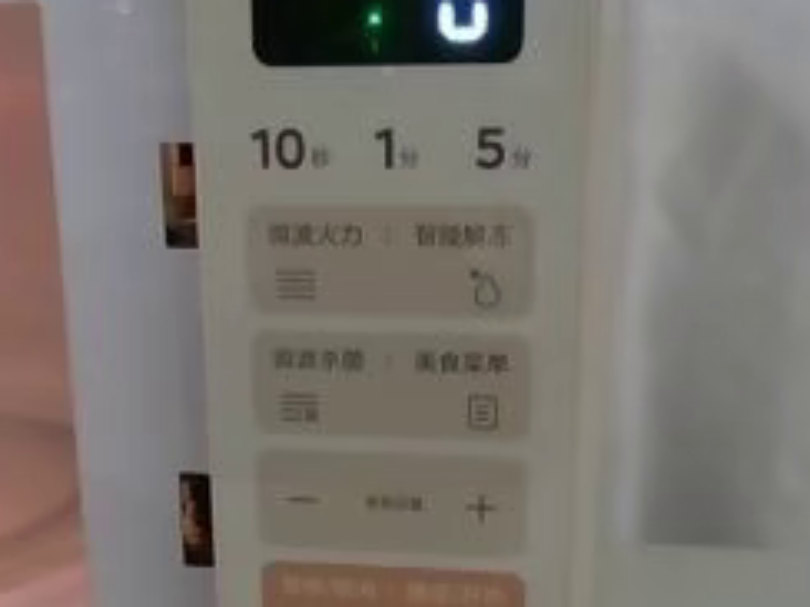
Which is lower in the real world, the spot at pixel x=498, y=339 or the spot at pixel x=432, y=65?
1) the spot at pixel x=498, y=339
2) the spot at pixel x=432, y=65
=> 1
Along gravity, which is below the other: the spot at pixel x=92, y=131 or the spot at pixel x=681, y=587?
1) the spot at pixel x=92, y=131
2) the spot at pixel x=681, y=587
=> 2
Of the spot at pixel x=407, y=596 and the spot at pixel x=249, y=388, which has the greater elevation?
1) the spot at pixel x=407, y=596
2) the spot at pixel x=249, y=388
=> 2
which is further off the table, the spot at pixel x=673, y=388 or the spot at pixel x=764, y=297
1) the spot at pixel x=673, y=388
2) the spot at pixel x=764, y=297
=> 2
